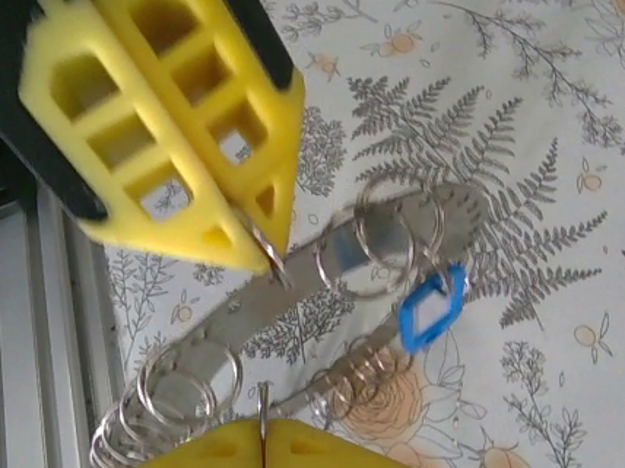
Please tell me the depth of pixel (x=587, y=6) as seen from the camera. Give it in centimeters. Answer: About 31.6 cm.
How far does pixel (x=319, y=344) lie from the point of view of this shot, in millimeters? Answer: It's roughly 265 mm from the lens.
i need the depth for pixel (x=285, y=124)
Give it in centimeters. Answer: 11.0 cm.
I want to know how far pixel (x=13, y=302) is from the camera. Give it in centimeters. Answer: It's 30.1 cm away.
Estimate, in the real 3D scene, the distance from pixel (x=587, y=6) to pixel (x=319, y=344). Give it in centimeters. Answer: roughly 23.0 cm
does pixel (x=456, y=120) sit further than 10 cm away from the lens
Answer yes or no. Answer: yes
